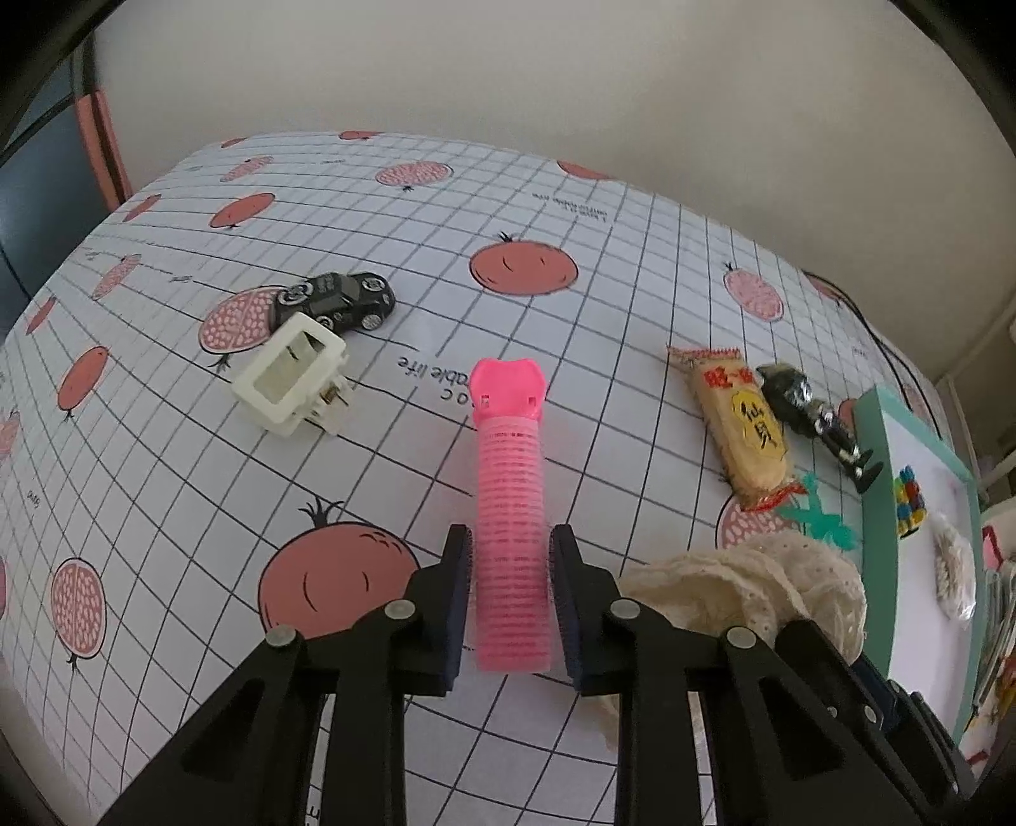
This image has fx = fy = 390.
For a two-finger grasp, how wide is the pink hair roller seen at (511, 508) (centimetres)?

About 2 cm.

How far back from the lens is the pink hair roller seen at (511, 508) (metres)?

About 0.12 m.

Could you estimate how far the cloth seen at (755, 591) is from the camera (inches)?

About 4 in.

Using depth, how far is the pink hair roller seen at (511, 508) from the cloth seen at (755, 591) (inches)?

About 3 in.

